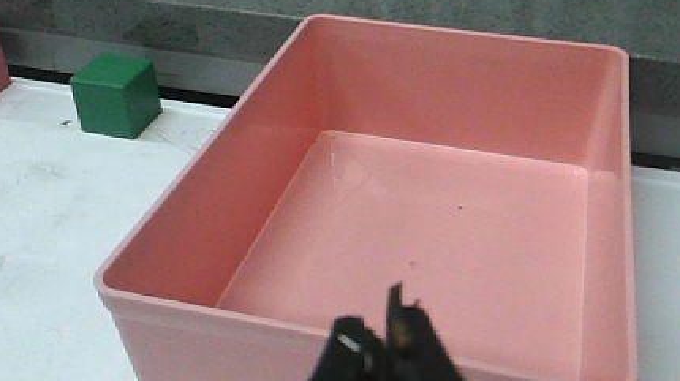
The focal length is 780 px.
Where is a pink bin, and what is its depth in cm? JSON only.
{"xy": [453, 163], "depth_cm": 60.7}
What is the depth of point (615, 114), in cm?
51.5
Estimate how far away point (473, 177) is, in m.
0.59
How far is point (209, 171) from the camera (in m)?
0.45
